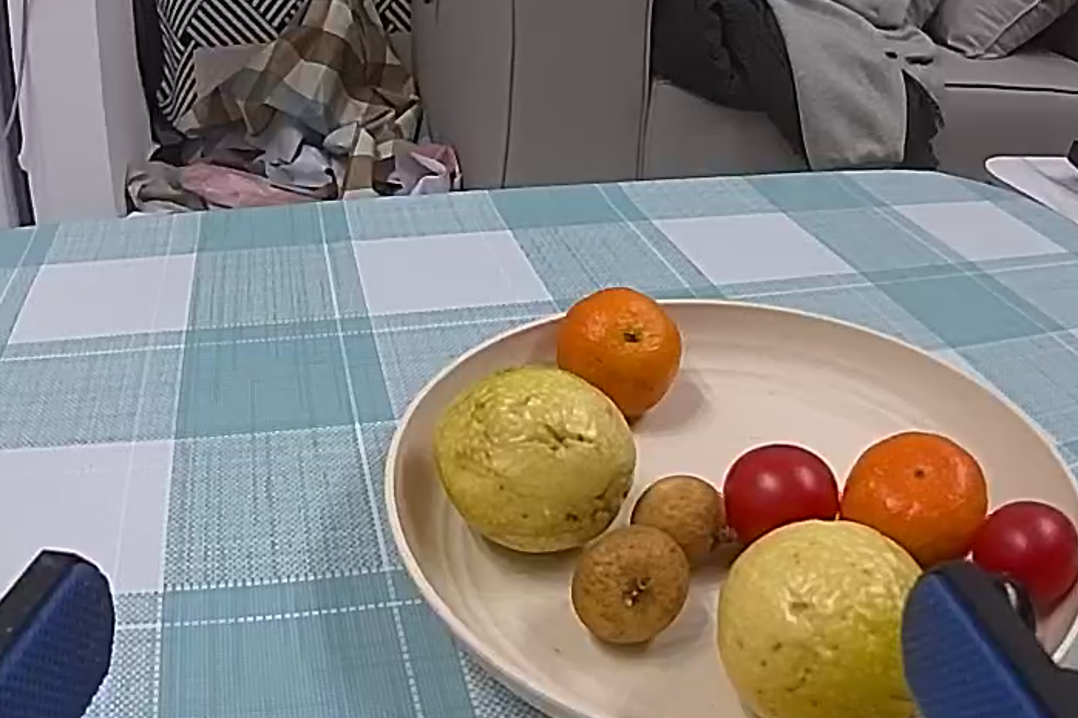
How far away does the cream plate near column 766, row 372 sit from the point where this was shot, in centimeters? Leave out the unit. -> 32.7
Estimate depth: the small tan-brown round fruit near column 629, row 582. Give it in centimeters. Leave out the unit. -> 21.0
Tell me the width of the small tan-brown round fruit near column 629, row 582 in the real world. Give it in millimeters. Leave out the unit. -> 28
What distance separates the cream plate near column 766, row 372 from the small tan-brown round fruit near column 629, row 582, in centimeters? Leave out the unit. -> 13.9
